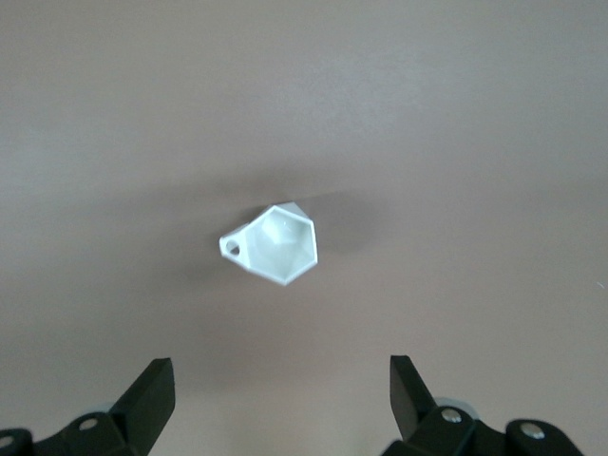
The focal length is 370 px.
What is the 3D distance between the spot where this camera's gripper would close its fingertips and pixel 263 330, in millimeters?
375

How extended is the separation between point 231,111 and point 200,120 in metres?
0.040

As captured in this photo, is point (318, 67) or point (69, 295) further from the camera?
point (69, 295)

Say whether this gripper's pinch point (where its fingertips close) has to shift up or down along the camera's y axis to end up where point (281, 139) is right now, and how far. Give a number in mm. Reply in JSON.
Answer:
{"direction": "up", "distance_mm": 173}

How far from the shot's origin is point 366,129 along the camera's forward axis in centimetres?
45.6

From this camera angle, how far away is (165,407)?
0.465ft

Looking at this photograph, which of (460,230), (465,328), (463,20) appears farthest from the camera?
(465,328)

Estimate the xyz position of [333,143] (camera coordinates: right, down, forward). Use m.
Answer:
(0.034, -0.107, 0.461)

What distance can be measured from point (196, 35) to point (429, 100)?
11.42 inches

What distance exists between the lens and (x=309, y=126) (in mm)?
456

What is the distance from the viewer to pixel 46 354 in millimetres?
536

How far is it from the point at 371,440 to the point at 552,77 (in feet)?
1.856

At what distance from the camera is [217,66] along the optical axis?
439mm

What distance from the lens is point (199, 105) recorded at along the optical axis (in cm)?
45.0

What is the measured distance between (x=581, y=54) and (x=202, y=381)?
659mm

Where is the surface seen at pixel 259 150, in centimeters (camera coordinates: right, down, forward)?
(-5.9, -9.9, 46.3)

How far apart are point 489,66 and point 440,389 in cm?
44.9

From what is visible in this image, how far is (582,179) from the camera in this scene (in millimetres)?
470

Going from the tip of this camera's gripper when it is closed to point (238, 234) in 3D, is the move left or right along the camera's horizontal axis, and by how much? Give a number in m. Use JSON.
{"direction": "left", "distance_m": 0.065}

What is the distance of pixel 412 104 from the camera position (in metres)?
0.448

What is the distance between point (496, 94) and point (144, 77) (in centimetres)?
42.8

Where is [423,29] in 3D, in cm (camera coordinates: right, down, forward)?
(13.7, -23.4, 42.8)

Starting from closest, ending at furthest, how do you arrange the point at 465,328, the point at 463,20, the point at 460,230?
1. the point at 463,20
2. the point at 460,230
3. the point at 465,328

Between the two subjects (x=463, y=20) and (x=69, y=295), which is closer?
(x=463, y=20)

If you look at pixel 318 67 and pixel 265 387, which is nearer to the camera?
pixel 318 67

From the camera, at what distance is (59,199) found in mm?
480

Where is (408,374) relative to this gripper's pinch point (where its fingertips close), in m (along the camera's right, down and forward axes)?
(0.047, -0.008, -0.035)
